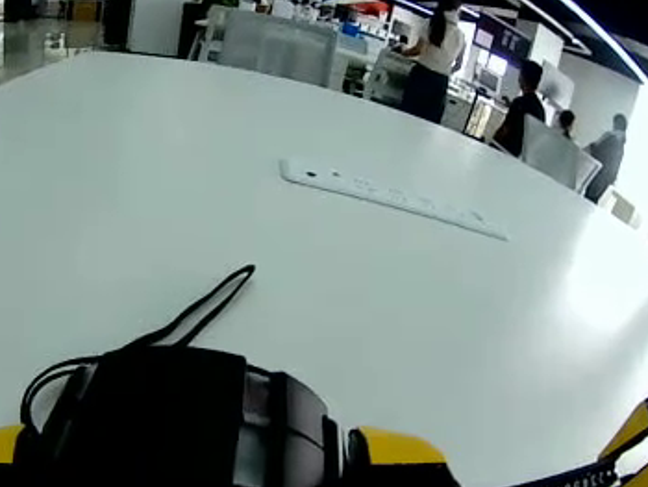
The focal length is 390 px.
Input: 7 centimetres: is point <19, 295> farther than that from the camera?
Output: Yes.
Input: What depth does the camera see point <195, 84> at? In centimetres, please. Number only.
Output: 63.2
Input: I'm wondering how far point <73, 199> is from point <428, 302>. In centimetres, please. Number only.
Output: 27.8
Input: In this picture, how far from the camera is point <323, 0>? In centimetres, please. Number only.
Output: 551.2
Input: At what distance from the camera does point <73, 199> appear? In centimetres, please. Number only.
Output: 24.5
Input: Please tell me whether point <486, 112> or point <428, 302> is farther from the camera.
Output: point <486, 112>
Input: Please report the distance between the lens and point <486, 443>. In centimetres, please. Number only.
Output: 19.3
